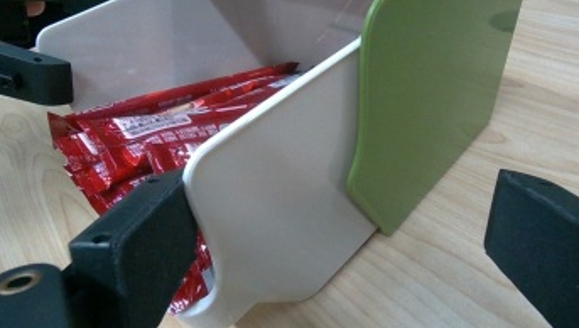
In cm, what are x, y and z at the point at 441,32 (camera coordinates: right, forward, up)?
(5.7, 13.6, 4.9)

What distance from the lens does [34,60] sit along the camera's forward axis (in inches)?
6.48

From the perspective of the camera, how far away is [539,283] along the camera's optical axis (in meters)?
0.08

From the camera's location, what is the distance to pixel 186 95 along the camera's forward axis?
0.20 meters

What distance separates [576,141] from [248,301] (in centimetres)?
22.0

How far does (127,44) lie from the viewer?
0.19 meters

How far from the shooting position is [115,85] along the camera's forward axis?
19.2cm

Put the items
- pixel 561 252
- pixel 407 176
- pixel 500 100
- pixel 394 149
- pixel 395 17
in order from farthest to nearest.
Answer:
1. pixel 500 100
2. pixel 407 176
3. pixel 394 149
4. pixel 395 17
5. pixel 561 252

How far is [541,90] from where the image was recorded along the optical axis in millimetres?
258

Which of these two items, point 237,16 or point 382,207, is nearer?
point 382,207

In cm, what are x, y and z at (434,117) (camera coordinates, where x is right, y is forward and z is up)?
(6.7, 16.6, 2.1)

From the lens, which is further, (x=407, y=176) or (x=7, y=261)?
(x=7, y=261)

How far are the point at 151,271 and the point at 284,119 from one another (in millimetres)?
44

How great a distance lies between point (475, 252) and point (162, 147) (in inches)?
6.24

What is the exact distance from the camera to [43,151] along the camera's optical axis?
30.9cm

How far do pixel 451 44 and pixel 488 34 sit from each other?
0.135ft

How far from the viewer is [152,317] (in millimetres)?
70

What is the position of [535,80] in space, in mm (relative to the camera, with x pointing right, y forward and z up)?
(185, 268, 63)

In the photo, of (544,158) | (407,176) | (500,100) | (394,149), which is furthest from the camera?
(500,100)

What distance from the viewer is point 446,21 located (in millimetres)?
136

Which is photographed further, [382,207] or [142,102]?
[142,102]

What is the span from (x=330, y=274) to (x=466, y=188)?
9.8 centimetres

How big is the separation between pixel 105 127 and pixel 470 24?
0.17 metres
